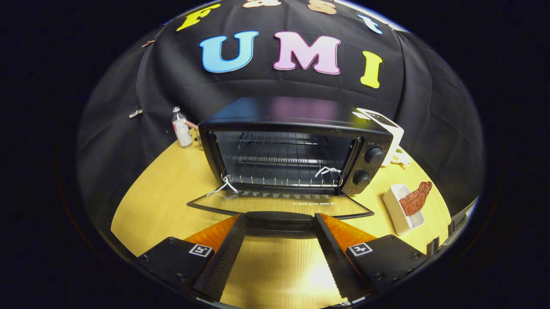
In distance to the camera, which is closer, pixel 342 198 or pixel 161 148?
pixel 342 198

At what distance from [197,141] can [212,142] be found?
1.281 ft

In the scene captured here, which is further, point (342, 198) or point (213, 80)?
point (213, 80)

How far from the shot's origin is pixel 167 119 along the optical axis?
25.32 inches

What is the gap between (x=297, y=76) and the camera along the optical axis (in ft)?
1.946

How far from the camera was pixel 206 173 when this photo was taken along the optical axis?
0.361 m

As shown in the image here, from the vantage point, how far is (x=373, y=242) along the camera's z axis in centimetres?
6.2

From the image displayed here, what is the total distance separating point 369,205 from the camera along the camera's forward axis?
0.849ft

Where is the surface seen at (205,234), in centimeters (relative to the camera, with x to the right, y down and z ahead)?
(-6.1, 7.1, 8.9)

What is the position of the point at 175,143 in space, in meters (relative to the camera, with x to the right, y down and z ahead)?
(-0.491, -0.093, 0.527)

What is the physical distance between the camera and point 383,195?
27.5 cm

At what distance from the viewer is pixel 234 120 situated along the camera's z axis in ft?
0.640

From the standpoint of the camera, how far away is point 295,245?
205 mm

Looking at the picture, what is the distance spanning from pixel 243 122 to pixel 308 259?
0.276 m

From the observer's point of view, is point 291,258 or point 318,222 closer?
point 318,222

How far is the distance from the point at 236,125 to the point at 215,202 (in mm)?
204

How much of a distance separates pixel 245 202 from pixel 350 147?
0.804ft
